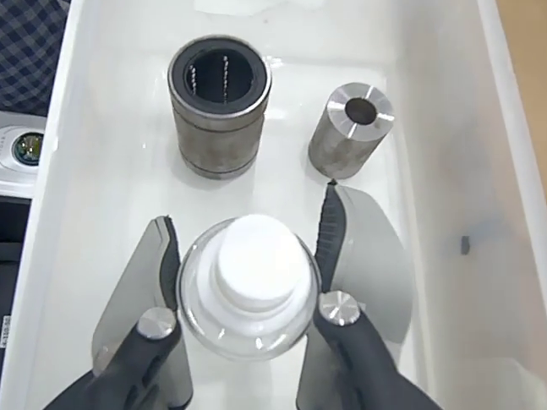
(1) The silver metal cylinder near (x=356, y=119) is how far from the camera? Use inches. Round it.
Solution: Around 9 in.
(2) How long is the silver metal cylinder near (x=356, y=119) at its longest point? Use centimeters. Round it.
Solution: About 6 cm.
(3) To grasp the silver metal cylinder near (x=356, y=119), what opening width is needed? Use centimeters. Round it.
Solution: About 4 cm across.
